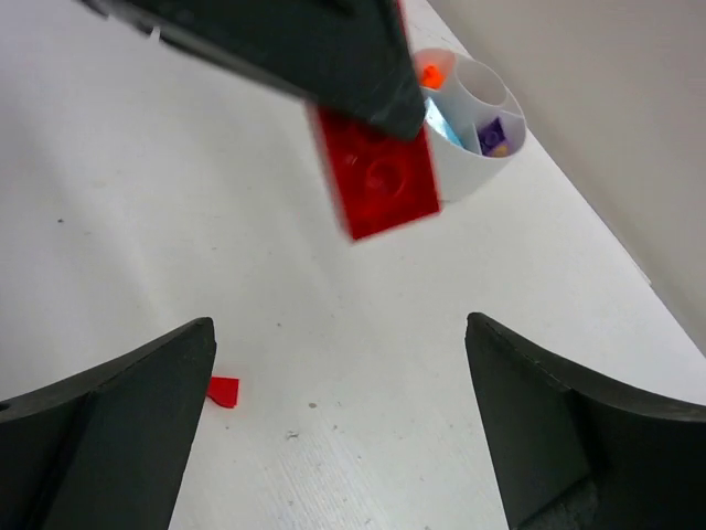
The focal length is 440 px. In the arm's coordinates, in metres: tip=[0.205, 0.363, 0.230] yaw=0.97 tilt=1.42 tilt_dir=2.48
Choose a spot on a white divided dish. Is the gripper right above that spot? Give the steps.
White divided dish: pixel (477, 109)
Where the gripper would land: (241, 431)
Offset right in the picture ≈ 0.164 m
Offset up in the picture ≈ 0.275 m
Picture right, in the arm's axes = (cos(yaw), sin(yaw)) = (cos(0.97), sin(0.97)) = (0.565, 0.825)
Picture up, in the arm's axes = (-sin(yaw), cos(yaw)) = (-0.825, 0.565)
Move = offset right * picture right + offset up * picture up = 0.164 * (0.565, 0.825) + 0.275 * (-0.825, 0.565) = (-0.134, 0.291) m
Goal = tip + move = (0.205, 0.363) + (-0.134, 0.291) = (0.071, 0.654) m
Distance to move = sqrt((-0.134)^2 + 0.291^2) = 0.320 m
Lined up (within 0.02 m)? 0.320 >= 0.02, so no
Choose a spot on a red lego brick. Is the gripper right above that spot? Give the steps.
Red lego brick: pixel (383, 187)
Where the gripper would land: (241, 431)
Offset right in the picture ≈ -0.003 m
Offset up in the picture ≈ 0.025 m
Picture right, in the arm's axes = (cos(yaw), sin(yaw)) = (cos(0.97), sin(0.97)) = (0.565, 0.825)
Picture up, in the arm's axes = (-sin(yaw), cos(yaw)) = (-0.825, 0.565)
Move = offset right * picture right + offset up * picture up = -0.003 * (0.565, 0.825) + 0.025 * (-0.825, 0.565) = (-0.022, 0.012) m
Goal = tip + move = (0.205, 0.363) + (-0.022, 0.012) = (0.183, 0.375) m
Distance to move = sqrt((-0.022)^2 + 0.012^2) = 0.025 m
Lined up (within 0.02 m)? 0.025 >= 0.02, so no
